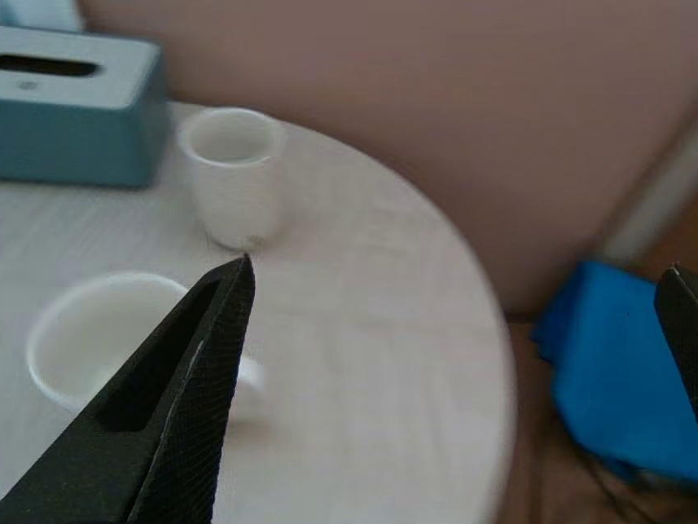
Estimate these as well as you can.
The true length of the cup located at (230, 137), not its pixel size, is 114 mm.
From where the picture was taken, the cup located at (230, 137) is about 426 mm away.
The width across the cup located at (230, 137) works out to 63 mm.
